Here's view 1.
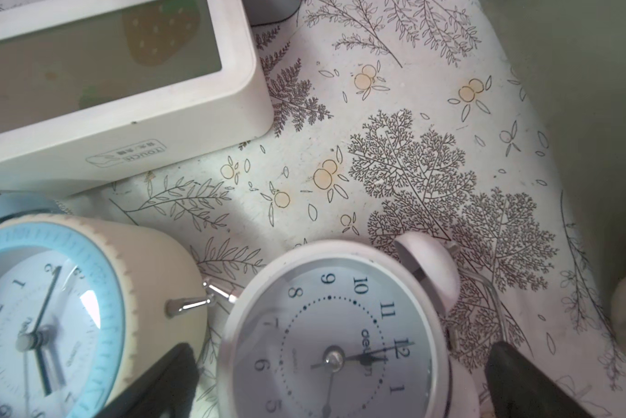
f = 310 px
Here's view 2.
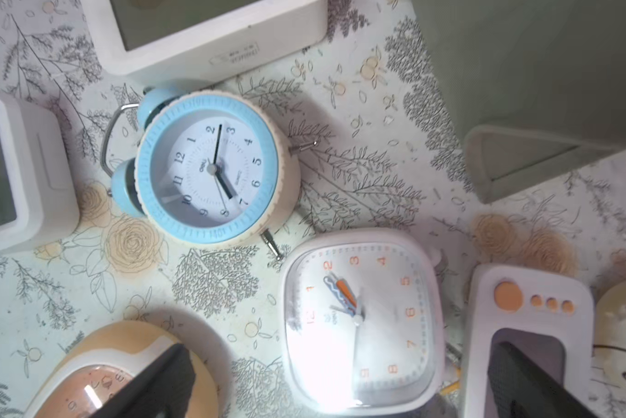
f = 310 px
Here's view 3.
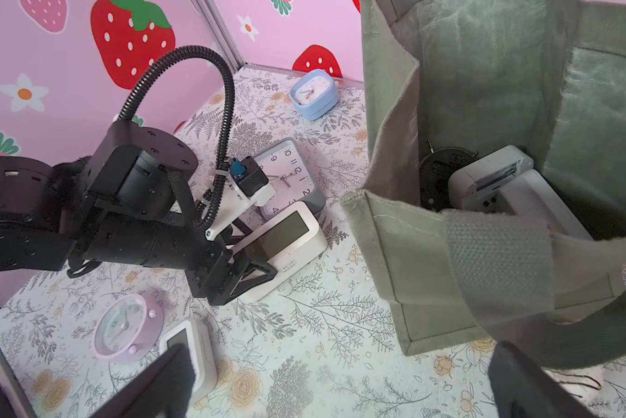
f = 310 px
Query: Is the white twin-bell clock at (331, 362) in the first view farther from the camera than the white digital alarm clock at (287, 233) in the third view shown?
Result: No.
